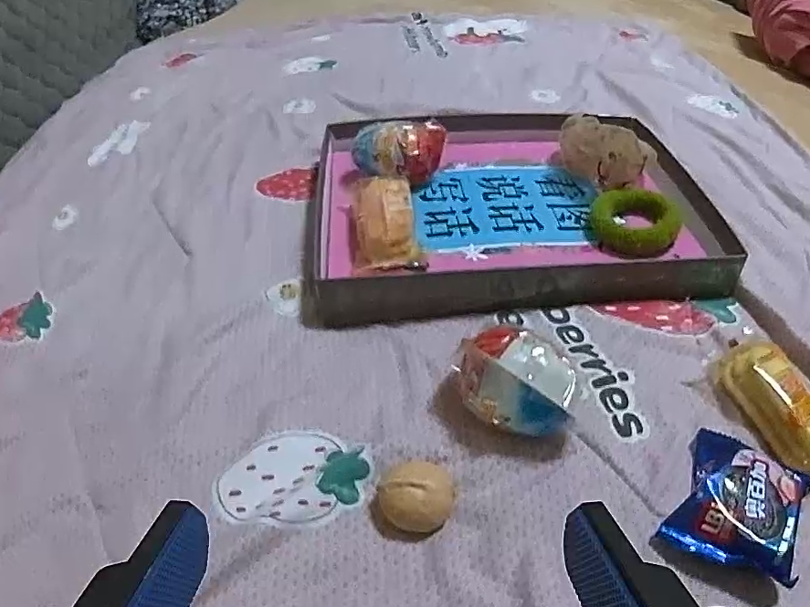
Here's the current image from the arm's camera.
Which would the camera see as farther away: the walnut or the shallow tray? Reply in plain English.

The farther one is the shallow tray.

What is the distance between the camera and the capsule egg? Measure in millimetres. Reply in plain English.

257mm from the camera.

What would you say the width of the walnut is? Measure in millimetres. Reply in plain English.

37mm or so.

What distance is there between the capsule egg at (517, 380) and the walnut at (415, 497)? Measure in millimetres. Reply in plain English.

I get 71mm.

